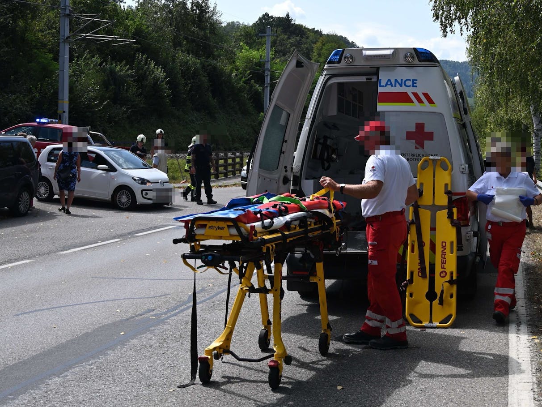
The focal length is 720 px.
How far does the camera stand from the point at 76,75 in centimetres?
4764

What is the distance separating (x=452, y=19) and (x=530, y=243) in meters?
13.8

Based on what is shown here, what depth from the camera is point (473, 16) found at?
21.5m

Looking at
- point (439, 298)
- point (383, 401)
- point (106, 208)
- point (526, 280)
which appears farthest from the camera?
point (106, 208)

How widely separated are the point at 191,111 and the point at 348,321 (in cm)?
5947

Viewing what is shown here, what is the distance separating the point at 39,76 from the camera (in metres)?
46.8

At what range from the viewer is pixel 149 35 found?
2603 inches

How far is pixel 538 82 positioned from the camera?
20.6 meters

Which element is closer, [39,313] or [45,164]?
[39,313]

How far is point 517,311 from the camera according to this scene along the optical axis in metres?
7.39

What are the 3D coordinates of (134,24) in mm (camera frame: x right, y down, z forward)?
(-12259, -16082, 64979)

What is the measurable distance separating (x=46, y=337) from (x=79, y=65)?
4585 centimetres

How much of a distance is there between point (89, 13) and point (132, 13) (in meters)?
7.67

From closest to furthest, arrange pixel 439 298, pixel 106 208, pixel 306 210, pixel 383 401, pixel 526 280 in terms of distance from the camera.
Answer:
pixel 383 401 < pixel 306 210 < pixel 439 298 < pixel 526 280 < pixel 106 208

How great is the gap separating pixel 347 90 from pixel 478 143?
5.71 feet

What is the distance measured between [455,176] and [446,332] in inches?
62.8

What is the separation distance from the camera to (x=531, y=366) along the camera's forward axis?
17.9 feet

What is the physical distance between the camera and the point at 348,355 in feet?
19.5

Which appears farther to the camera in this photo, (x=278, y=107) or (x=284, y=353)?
(x=278, y=107)

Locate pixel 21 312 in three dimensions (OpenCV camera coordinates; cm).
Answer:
(-259, 113, 752)

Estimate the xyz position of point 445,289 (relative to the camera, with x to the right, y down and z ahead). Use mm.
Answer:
(1676, 820, 6816)

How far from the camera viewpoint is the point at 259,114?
78657 millimetres

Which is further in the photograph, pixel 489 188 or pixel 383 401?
pixel 489 188
